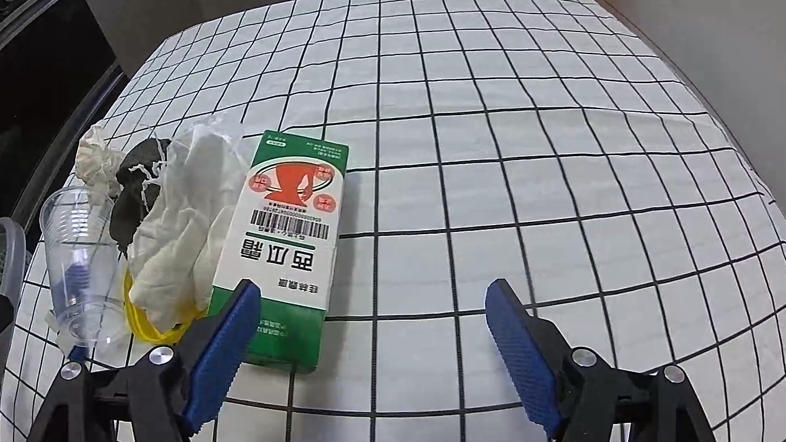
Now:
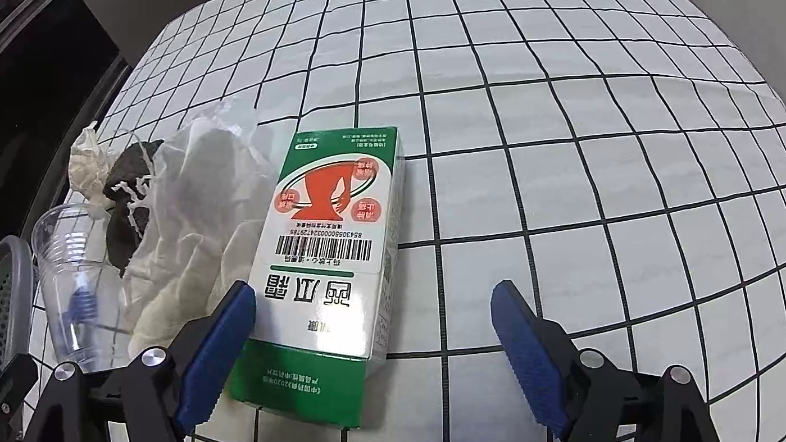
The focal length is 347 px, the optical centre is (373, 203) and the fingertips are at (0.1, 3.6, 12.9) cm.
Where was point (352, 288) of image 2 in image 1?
[314, 259]
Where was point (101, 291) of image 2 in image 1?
[95, 268]
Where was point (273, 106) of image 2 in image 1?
[257, 122]
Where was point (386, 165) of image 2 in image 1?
[340, 172]
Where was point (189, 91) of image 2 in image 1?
[184, 104]
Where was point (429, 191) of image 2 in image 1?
[373, 195]
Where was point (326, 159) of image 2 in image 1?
[293, 157]
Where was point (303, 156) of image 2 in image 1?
[274, 151]
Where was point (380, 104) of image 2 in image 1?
[343, 127]
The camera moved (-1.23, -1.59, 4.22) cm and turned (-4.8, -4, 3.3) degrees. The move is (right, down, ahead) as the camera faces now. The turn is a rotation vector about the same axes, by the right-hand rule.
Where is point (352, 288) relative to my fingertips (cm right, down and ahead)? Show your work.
Match in image 1: (314, 259)
Lens distortion: small
Without the rotation = (314, 259) rotated by (4.8, 4, -3.3) degrees = (342, 232)
Shift in y = 232 - 288 = -56 px
Pixels from centre = 232 - 203 = 29 px
Depth = (focal length * move down - pixels from centre * move ahead) / shift = (347 * (-1.59) - 29 * 4.22) / (-56) = (-551.73 - 122.38) / (-56) = -674.11 / (-56) = 12.0 cm
Right of the camera = (x - centre x) * depth / focal length = (352 - 373) * 12.0 / 347 = -0.7 cm
Down from the camera = (y - centre y) * depth / focal length = (288 - 203) * 12.0 / 347 = 2.9 cm
Offset = (right, down, depth) - fingertips = (-0.7, 2.9, 12.0) - (0.1, 3.6, 12.9) = (-0.8, -0.7, -0.9) cm
Between the fingers? yes
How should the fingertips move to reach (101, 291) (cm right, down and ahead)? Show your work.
Match in image 1: (95, 268)
Lens distortion: large, but it mostly cancels out here
Without the rotation = (95, 268) rotated by (4.8, 4, -3.3) degrees = (139, 250)
Shift in y = 250 - 291 = -41 px
Pixels from centre = 250 - 203 = 47 px
Depth = (focal length * move down - pixels from centre * move ahead) / shift = (347 * (-1.59) - 47 * 4.22) / (-41) = (-551.73 - 198.34) / (-41) = -750.07 / (-41) = 18.3 cm
Right of the camera ~ -19.2 cm
Down from the camera ~ 6.2 cm
Offset = (right, down, depth) - fingertips = (-19.2, 6.2, 18.3) - (0.1, 3.6, 12.9) = (-19.3, 2.6, 5.4) cm
Between the fingers? no
